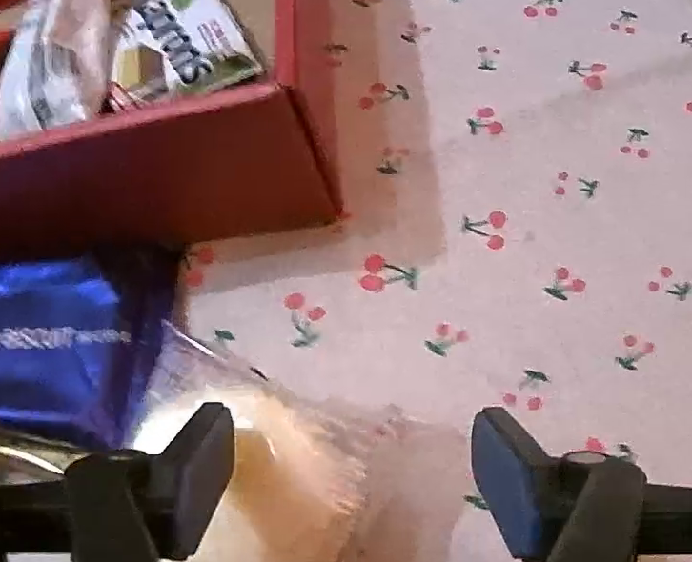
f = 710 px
Query: Tell me the distance between the spot at [5, 231] and the spot at [342, 344]. Give it in centimeters.
Result: 12.3 cm.
Query: Tell me the distance between the spot at [266, 344] and the spot at [9, 33]. Give it in centimeters.
Result: 20.9 cm.
Query: Tell me the distance between the spot at [2, 44] and the spot at [40, 262]. Give it in centimeters.
Result: 13.4 cm.
Query: In this picture, how far from the camera is the spot at [342, 344], in centimeters?
Result: 21.6 cm.
Query: Need depth of the spot at [2, 44] from the camera. Give it in centimeters.
Result: 29.4 cm.
Query: Which object has the greater depth, the spot at [5, 231] or the spot at [131, 70]?
Result: The spot at [131, 70].
Query: How far does the spot at [40, 262] lie from the point of view of this shot, in centimeters?
Result: 23.2 cm.
Query: The spot at [266, 344] or the spot at [9, 33]: which one is nearer the camera?
Result: The spot at [266, 344].
